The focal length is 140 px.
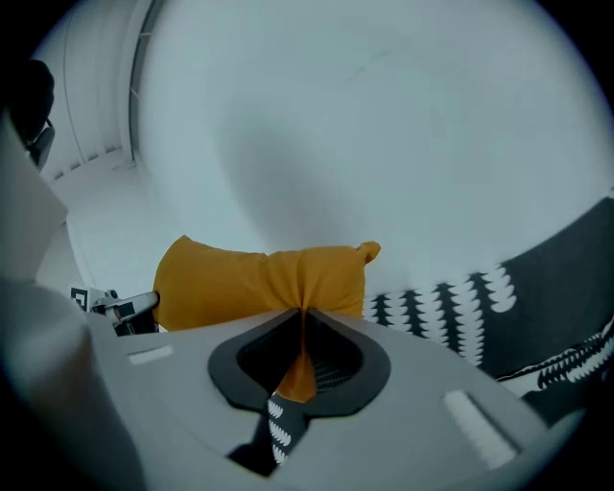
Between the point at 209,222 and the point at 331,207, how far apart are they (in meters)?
0.578

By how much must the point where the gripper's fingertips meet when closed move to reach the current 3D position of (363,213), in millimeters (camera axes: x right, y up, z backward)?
(107, 106, -139)

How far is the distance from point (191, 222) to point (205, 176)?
436 mm

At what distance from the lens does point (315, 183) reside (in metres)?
0.263

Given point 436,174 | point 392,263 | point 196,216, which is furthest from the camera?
point 196,216

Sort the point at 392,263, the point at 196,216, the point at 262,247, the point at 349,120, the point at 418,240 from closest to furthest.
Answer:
the point at 349,120, the point at 418,240, the point at 392,263, the point at 262,247, the point at 196,216

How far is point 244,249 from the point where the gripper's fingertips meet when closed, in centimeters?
48.3

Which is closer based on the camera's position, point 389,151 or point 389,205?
point 389,151

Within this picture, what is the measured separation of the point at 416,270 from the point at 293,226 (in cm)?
28.4

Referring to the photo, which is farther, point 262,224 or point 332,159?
point 262,224

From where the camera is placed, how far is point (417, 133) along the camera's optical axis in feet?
0.465

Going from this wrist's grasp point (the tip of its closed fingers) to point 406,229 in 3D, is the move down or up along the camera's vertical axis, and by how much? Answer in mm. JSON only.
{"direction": "up", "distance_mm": 76}

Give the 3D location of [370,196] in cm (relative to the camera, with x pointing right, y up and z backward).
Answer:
(10.6, 7.8, -22.4)

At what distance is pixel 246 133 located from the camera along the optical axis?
0.890 feet

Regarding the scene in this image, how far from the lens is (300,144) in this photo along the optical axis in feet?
0.768

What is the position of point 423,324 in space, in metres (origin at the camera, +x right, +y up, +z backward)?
(0.223, -0.157, -0.212)

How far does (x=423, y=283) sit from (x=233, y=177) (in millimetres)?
530

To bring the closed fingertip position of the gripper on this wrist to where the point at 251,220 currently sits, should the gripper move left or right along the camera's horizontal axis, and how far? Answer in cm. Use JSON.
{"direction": "left", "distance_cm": 15.8}

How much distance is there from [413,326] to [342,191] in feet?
0.973

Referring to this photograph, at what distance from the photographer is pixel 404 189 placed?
191 mm

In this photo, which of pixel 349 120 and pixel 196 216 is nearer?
pixel 349 120

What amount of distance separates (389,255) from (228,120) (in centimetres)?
48.4

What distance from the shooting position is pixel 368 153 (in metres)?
0.192

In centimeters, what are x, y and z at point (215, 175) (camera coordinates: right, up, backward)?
(-29.7, 21.8, -40.0)

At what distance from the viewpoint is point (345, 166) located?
21.9 cm

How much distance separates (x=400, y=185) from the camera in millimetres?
191

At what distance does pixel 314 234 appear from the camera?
1.073 feet
